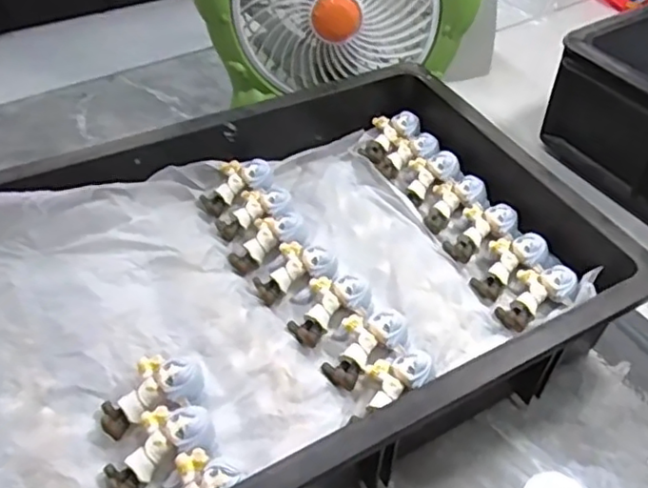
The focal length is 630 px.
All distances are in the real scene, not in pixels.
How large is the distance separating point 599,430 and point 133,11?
0.885 m

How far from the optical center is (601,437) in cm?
43.0

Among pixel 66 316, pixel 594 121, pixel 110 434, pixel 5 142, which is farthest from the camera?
pixel 5 142

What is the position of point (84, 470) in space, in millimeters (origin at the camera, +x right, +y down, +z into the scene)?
(-142, 134, 391)

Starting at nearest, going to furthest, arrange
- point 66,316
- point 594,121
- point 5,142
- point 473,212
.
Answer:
1. point 66,316
2. point 473,212
3. point 594,121
4. point 5,142

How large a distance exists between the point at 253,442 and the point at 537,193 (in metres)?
0.284

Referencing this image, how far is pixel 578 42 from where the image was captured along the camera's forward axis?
55.6 centimetres

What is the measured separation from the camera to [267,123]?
1.797 ft

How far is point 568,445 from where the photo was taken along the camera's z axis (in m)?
0.426

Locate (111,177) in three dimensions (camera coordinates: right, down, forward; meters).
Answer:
(-0.167, -0.053, 0.511)

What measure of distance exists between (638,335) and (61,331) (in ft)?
1.424

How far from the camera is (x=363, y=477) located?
0.401m

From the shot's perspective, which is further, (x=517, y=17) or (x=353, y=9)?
(x=517, y=17)

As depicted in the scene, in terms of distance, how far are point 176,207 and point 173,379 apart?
0.184 metres

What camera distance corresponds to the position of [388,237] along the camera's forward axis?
517 mm

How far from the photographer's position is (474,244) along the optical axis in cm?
49.0

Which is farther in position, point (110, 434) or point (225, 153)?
point (225, 153)

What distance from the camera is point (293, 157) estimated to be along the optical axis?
584 millimetres

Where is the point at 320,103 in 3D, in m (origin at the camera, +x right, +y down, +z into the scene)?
(-0.003, -0.126, 0.566)

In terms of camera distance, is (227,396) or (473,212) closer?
(227,396)

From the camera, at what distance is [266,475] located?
317 mm

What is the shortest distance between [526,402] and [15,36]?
3.126 ft

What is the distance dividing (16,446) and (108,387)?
0.199 ft
